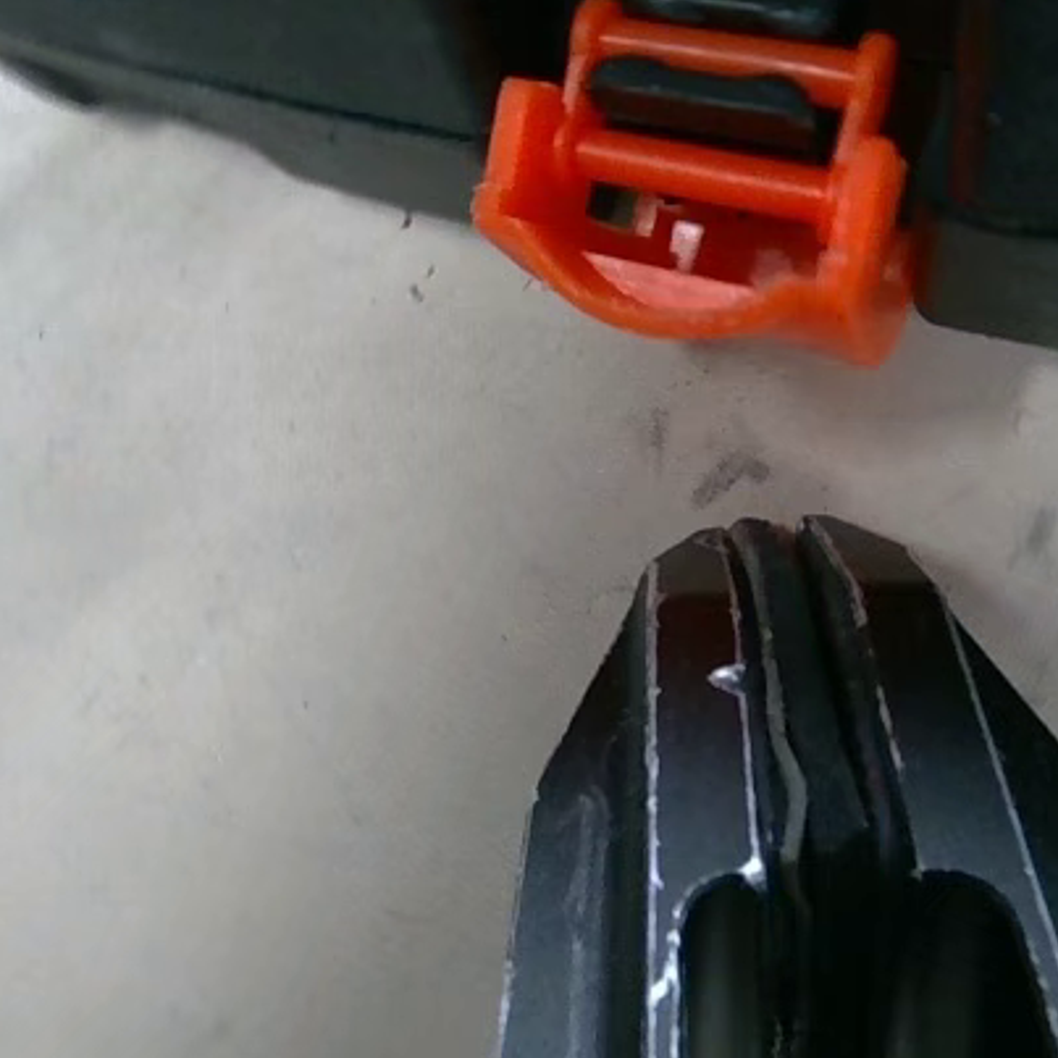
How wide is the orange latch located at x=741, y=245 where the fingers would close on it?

about 29 mm

